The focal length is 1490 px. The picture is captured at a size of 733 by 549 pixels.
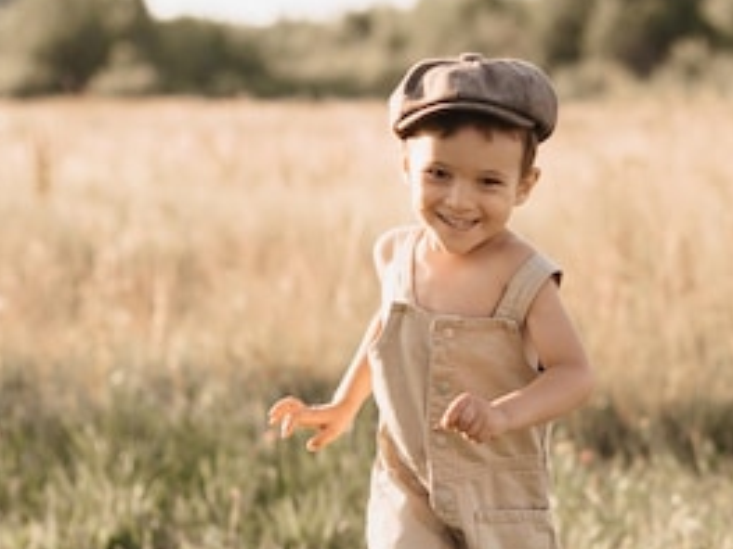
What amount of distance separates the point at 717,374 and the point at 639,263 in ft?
2.46

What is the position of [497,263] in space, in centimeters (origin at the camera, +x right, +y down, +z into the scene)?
(21, -2, 241)

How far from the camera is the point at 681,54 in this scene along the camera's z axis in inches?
1438

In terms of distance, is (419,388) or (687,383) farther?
(687,383)

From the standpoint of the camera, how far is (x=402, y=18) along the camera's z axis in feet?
137

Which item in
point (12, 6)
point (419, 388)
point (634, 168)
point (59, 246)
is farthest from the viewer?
point (12, 6)

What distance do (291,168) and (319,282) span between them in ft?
11.4

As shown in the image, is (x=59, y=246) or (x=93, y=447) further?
(x=59, y=246)

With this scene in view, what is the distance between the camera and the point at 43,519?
439 centimetres

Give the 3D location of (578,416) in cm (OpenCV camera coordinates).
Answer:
(74, 50, 514)

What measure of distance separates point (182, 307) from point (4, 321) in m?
1.05

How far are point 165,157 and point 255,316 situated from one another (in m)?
7.22

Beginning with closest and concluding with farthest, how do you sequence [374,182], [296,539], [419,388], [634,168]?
[419,388] < [296,539] < [634,168] < [374,182]

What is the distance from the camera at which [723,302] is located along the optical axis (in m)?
5.48

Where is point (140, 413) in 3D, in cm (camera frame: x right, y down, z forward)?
(-76, 47, 506)

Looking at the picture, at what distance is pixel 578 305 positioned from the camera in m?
5.74

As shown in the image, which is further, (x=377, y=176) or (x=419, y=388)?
(x=377, y=176)

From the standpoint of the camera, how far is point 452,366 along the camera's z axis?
2.41m

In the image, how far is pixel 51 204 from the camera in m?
9.02

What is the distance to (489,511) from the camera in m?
2.42

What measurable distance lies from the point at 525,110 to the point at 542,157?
7831 mm

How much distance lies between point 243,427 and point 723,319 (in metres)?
1.79

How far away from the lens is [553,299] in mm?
2381
